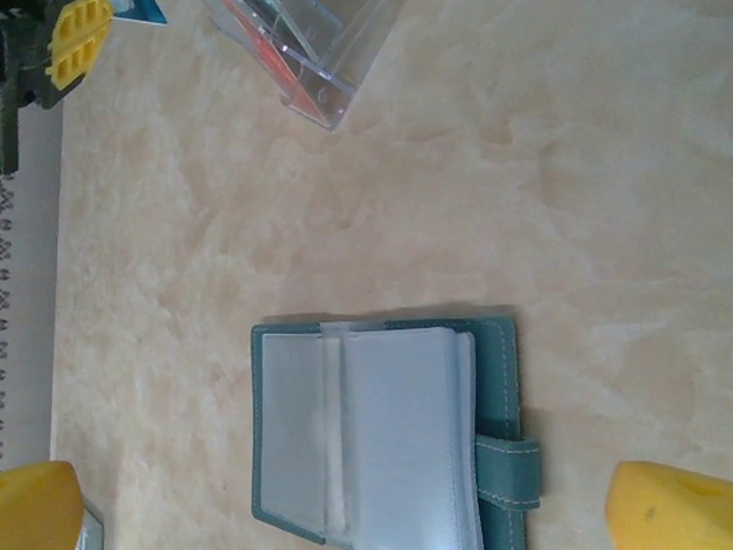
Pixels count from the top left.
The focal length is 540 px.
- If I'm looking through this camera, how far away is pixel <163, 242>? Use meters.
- 0.40 m
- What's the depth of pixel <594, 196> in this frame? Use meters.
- 0.18 m
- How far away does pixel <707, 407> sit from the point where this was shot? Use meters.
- 0.15 m
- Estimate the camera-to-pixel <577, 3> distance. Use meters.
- 0.18 m
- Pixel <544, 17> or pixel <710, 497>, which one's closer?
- Pixel <710, 497>
